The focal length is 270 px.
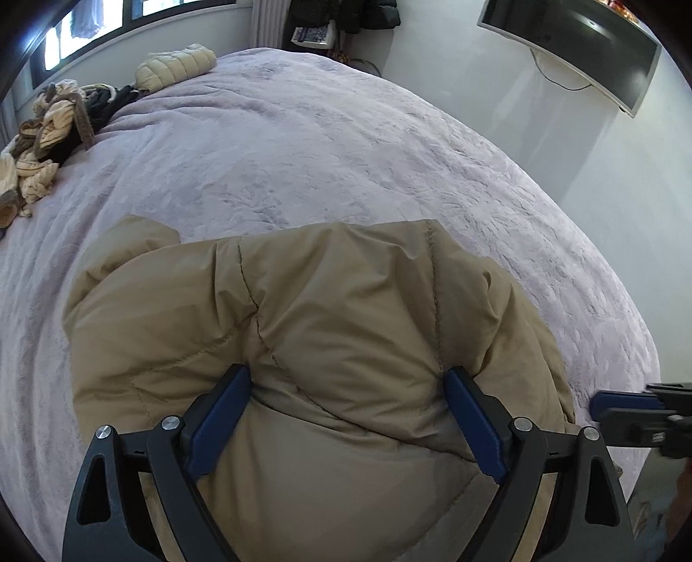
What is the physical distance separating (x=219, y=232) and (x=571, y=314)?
16.28 inches

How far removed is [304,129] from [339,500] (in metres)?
0.450

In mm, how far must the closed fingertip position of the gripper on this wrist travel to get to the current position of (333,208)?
190

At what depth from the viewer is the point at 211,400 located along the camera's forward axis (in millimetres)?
82

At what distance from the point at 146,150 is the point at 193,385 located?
0.447 meters

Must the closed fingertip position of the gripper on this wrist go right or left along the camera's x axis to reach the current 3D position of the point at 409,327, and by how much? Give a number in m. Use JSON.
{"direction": "right", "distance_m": 0.026}

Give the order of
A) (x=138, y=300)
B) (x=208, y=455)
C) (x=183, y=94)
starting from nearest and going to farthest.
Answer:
(x=208, y=455), (x=138, y=300), (x=183, y=94)

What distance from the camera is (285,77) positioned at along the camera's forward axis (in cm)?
51.2

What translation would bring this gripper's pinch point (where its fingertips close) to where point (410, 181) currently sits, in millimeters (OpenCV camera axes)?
(80, -179, 181)

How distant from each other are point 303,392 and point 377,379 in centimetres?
3.4

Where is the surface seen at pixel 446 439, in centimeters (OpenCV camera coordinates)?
(4.2, 6.2, 9.9)

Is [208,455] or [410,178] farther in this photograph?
[410,178]

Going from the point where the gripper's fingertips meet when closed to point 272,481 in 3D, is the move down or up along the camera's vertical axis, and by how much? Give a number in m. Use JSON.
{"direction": "down", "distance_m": 0.049}

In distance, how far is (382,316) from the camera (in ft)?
0.346

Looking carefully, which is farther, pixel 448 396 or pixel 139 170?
pixel 139 170

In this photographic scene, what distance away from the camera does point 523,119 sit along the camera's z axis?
0.775 meters

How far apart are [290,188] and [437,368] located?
253mm

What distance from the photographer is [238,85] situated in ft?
1.539

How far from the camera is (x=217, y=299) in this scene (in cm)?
10.9

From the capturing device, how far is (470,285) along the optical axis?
0.332 feet

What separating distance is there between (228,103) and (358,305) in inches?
22.41

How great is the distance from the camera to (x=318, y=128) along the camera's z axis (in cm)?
36.4

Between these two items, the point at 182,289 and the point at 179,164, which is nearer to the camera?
the point at 182,289

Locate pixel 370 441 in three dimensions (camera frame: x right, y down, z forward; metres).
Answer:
(0.010, 0.062, 0.102)

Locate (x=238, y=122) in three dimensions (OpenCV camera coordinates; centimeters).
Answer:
(-19.0, -30.0, 36.7)

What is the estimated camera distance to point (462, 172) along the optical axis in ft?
1.094

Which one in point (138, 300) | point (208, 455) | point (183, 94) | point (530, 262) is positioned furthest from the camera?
point (183, 94)
